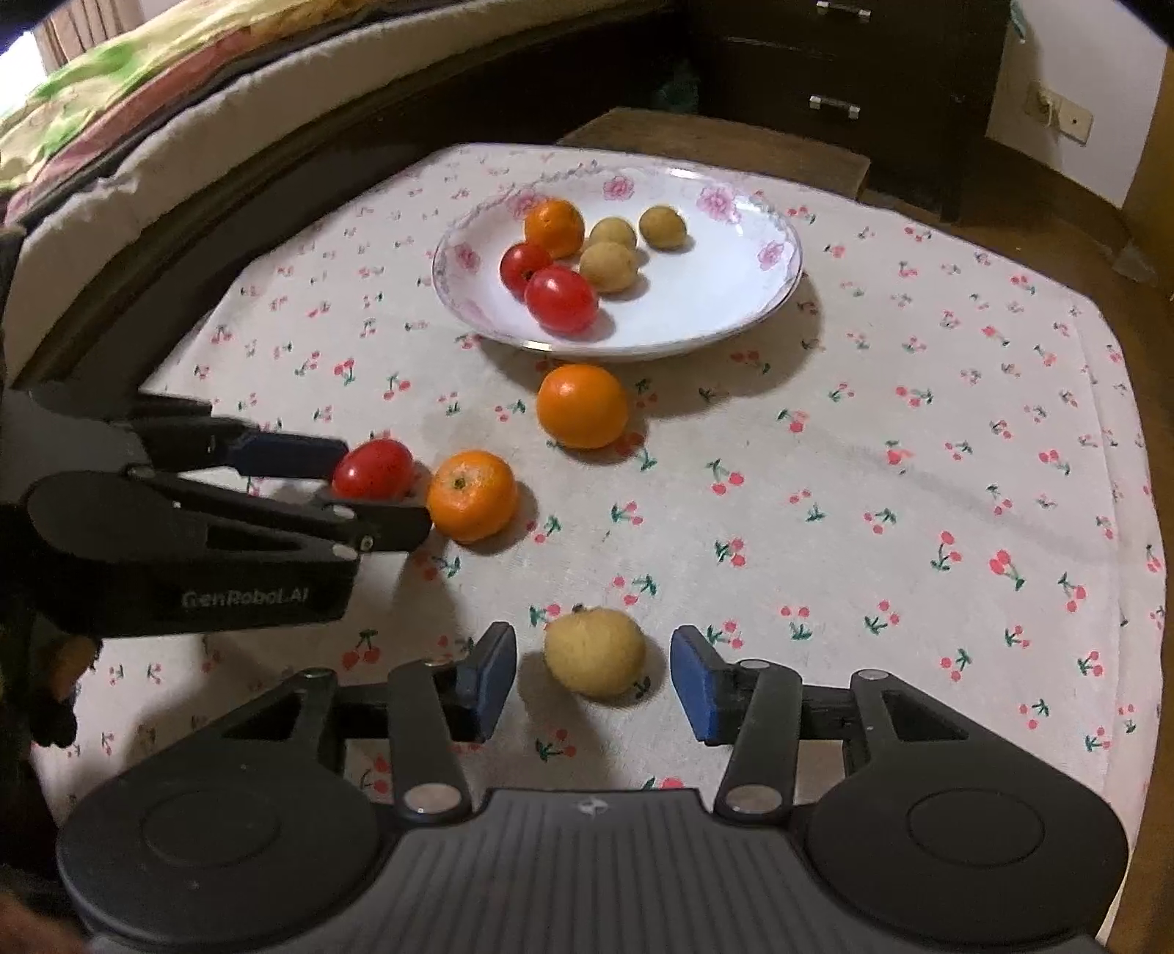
<question>If this photo were flipped horizontally, which side would the dresser be on, left or right?
[a] right
[b] left</question>
<answer>b</answer>
<question>If the arm drove the camera straight at either of the dresser or the tan longan at the same speed, which would leave more time to stop before impact?
[a] the tan longan
[b] the dresser</question>
<answer>b</answer>
<question>If the picture were mirrored horizontally, on which side of the dresser would the tan longan show up, right or left?
[a] left
[b] right</question>
<answer>b</answer>
